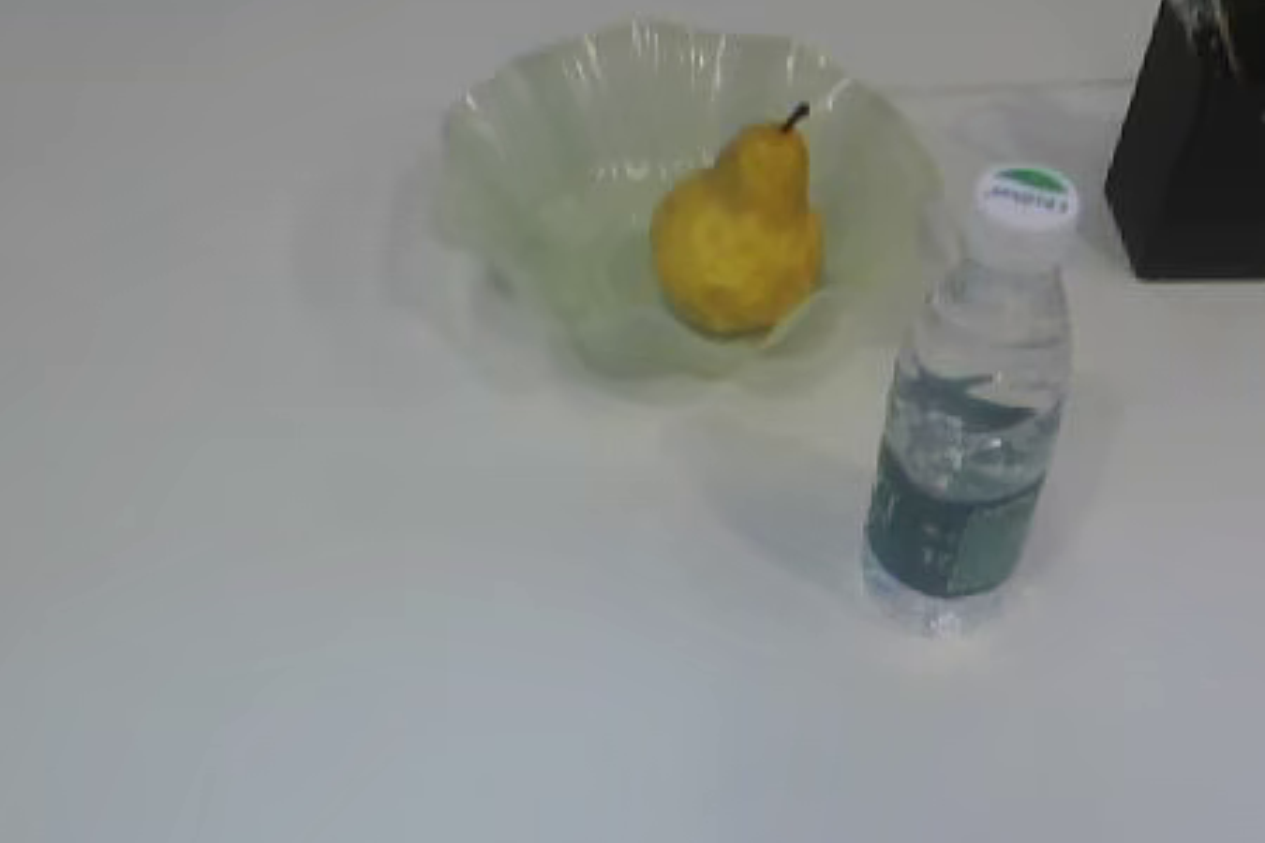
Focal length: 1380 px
3D distance between the pale-green ruffled plate at (518, 136) and the black pen holder at (1235, 136): 11.9 inches
width of the yellow pear: 2.8 inches
depth to the pale-green ruffled plate: 23.7 inches
